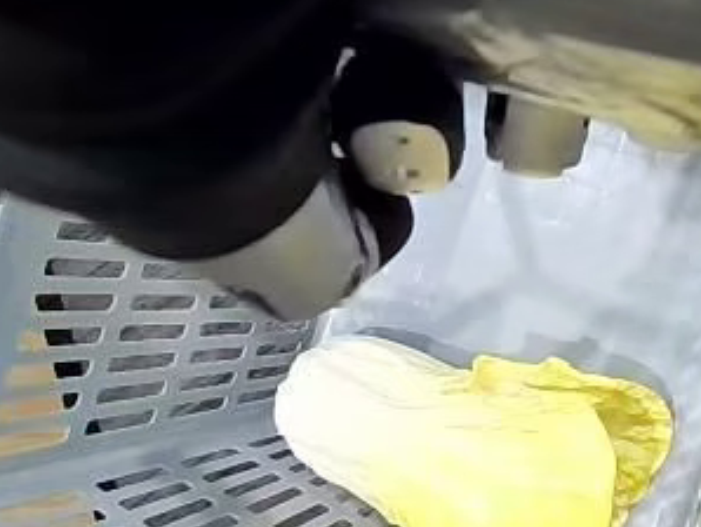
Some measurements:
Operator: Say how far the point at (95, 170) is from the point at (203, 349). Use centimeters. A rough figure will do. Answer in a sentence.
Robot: The distance of the point at (95, 170) from the point at (203, 349) is about 29 centimeters.
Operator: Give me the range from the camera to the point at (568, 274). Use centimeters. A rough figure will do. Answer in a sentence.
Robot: The point at (568, 274) is at a depth of 32 centimeters.
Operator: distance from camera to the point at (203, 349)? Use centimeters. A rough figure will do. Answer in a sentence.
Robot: The camera sees the point at (203, 349) at a depth of 34 centimeters.
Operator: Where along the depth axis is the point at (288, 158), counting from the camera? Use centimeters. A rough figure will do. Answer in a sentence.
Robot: Relative to the camera, the point at (288, 158) sits at a depth of 7 centimeters.
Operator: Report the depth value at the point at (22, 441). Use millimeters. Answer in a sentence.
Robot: Relative to the camera, the point at (22, 441) sits at a depth of 296 millimeters.
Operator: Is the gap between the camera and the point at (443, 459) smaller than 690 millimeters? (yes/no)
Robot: Yes.
